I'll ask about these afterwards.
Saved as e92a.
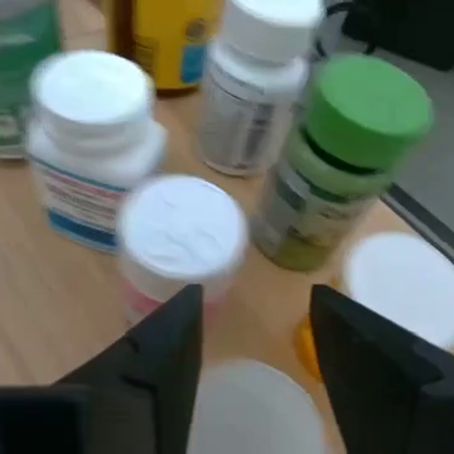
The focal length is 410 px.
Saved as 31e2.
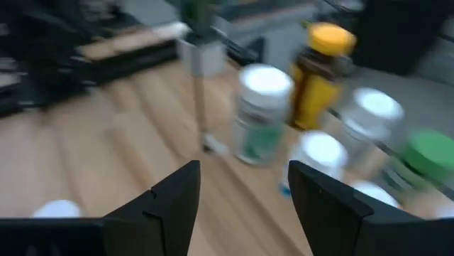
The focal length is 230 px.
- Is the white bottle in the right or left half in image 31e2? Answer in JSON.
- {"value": "right"}
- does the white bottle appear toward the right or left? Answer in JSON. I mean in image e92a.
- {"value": "left"}
